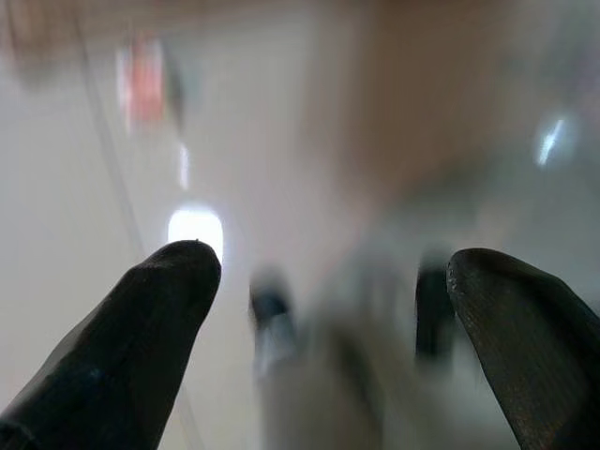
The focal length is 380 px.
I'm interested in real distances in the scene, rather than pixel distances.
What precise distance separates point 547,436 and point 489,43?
98.5 cm

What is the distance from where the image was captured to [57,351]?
62 millimetres

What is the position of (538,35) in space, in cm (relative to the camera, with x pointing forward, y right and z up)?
(84.0, 51.9, 41.7)

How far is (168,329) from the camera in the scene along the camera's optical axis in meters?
0.073

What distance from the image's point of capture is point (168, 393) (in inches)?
3.06

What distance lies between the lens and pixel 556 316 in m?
0.065

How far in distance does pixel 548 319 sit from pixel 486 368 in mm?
26

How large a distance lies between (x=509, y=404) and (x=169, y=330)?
70 mm

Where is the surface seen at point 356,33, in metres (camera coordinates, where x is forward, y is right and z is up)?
(0.879, 0.122, 0.440)

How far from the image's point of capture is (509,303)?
75 mm

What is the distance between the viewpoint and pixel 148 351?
6.7cm

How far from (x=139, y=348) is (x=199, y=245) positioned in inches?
1.50

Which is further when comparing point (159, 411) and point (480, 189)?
point (480, 189)

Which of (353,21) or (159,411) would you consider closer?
(159,411)

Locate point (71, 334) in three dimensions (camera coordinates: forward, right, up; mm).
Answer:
(65, -40, -19)

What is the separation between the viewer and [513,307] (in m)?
0.074

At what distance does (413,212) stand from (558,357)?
0.847 metres

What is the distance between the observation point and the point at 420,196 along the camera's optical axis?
882 millimetres

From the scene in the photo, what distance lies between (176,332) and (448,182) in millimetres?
894

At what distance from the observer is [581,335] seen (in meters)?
0.061
